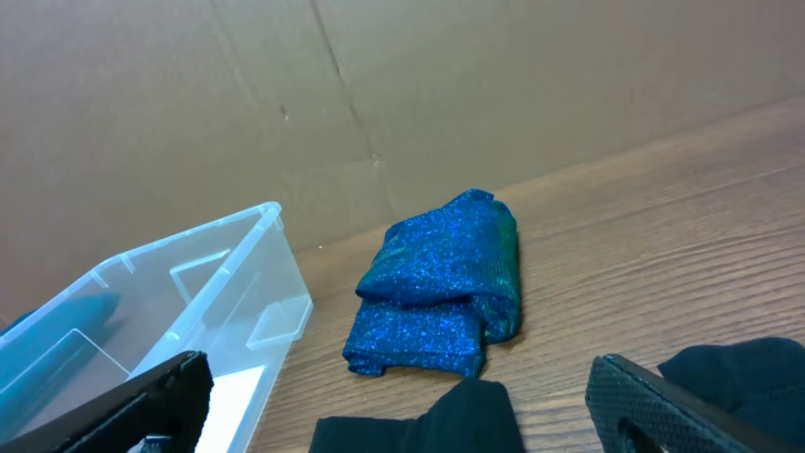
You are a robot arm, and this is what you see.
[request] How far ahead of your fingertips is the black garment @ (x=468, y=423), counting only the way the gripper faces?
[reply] about 4.8in
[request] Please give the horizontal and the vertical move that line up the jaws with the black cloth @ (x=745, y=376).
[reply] right: 8.1in / down: 4.4in
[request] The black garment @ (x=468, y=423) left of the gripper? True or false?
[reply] false
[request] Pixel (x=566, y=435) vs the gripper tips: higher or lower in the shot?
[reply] lower
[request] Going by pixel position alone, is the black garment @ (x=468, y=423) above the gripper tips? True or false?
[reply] false
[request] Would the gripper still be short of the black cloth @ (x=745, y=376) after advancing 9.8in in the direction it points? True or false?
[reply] false
